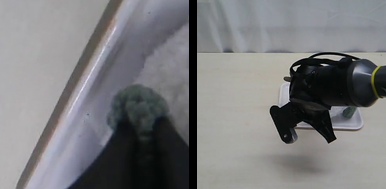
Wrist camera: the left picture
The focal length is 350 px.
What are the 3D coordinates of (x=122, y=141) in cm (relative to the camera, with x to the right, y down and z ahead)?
(0.8, 1.3, 10.0)

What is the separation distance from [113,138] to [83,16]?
88 millimetres

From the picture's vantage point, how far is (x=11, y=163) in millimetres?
232

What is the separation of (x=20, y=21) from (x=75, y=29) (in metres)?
0.027

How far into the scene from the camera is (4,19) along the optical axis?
6.46 inches

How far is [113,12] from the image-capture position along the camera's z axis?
0.572ft

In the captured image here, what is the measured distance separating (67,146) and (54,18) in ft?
0.310

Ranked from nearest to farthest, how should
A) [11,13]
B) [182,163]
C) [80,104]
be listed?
[182,163] → [11,13] → [80,104]

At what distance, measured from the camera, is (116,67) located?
0.201 metres

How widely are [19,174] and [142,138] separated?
0.477 feet

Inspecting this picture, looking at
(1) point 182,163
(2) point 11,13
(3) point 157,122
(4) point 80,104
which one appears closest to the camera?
(1) point 182,163

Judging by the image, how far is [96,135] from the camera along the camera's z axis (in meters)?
0.237

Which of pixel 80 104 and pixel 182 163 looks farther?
pixel 80 104

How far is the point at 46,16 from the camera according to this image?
16.9 centimetres

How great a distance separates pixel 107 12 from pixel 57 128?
8.1 cm

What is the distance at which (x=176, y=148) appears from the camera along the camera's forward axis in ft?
0.306

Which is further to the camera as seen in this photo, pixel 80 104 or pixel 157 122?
pixel 80 104

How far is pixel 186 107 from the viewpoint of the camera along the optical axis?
0.145m

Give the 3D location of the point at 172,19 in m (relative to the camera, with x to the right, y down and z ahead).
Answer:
(0.043, -0.041, 0.189)

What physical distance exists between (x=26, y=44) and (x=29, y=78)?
0.073 ft

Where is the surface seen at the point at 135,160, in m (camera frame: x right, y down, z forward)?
(0.012, 0.019, 0.104)

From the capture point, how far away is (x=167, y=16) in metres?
0.186

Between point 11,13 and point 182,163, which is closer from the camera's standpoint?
point 182,163
